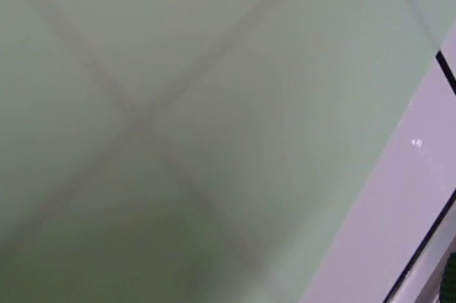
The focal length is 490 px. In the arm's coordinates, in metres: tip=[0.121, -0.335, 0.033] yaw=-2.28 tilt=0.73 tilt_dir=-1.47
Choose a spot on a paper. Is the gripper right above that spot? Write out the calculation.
Paper: pixel (117, 20)
Spot straight below the gripper: (151, 244)
Offset right in the image ~ -0.008 m
Offset up in the image ~ 0.052 m
Image right, in the arm's axes = (cos(yaw), sin(yaw)) = (cos(-2.28), sin(-2.28)) = (-0.651, -0.759)
Image up, in the arm's axes = (-sin(yaw), cos(yaw)) = (0.759, -0.651)
Move = offset right * image right + offset up * image up = -0.008 * (-0.651, -0.759) + 0.052 * (0.759, -0.651) = (0.045, -0.028) m
Target = tip + move = (0.121, -0.335) + (0.045, -0.028) = (0.166, -0.363) m
Length of the move = sqrt(0.045**2 + (-0.028)**2) = 0.053 m
Lined up (within 0.02 m)? 0.053 >= 0.02, so no
